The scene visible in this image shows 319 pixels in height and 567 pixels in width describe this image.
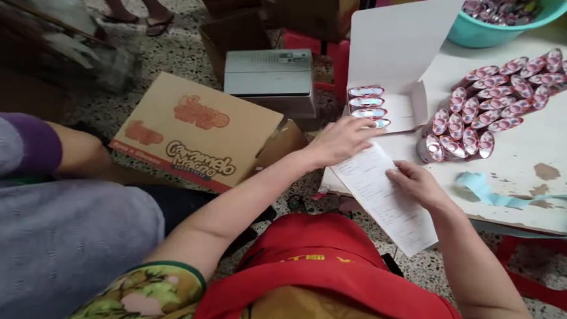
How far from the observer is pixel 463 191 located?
1.534ft

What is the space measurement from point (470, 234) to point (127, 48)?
212.8 centimetres

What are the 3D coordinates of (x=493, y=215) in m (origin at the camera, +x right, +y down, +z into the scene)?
(0.554, 0.194, 0.432)

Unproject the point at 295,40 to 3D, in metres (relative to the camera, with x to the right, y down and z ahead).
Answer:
(0.063, -0.664, 0.935)

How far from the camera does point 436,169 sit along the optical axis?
493 mm

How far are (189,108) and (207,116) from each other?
2.25 inches

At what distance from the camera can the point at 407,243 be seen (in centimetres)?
33.9

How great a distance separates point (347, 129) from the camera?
31.0 cm

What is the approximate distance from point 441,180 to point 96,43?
76.94 inches

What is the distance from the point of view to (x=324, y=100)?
4.037 ft

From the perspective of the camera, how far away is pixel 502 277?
216mm

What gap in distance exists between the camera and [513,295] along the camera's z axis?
20.0 cm

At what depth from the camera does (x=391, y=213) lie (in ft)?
1.14

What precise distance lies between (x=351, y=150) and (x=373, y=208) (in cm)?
16.4

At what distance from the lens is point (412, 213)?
344mm

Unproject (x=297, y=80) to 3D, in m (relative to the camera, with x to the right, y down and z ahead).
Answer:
(0.060, -0.373, 0.769)
